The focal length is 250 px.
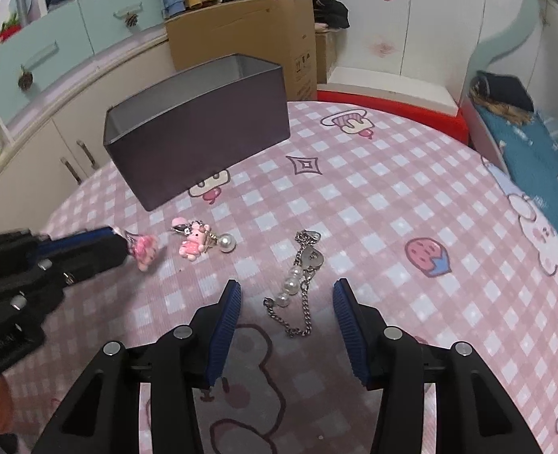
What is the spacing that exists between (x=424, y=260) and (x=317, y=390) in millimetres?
94

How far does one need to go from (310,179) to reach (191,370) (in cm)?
14.6

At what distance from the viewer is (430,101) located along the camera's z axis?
2.813ft

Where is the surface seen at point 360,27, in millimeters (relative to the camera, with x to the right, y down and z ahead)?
(412, -1029, 921)

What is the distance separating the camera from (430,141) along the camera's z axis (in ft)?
0.64

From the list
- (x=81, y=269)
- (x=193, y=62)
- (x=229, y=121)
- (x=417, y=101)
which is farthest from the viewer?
(x=417, y=101)

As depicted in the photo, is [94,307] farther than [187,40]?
No

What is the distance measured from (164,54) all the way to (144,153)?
2.736 ft

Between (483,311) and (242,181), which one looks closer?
(483,311)

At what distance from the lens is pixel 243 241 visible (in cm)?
15.3

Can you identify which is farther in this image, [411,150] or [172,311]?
[411,150]

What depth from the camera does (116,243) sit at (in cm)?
10.9

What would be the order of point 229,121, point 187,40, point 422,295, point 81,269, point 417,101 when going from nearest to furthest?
point 81,269, point 422,295, point 229,121, point 187,40, point 417,101

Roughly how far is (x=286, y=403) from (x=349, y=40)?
1.45 metres

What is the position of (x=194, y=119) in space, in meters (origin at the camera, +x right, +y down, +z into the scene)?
(-0.058, -0.073, 0.151)

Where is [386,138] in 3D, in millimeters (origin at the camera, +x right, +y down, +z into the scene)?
(96, -80, 199)

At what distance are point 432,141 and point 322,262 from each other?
0.550 ft

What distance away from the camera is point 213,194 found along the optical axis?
180 mm

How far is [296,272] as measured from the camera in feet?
0.43

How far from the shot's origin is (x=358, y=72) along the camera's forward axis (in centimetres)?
106.4

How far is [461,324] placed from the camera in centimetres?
10.2

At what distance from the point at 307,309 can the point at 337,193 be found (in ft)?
0.27

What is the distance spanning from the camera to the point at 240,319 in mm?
123
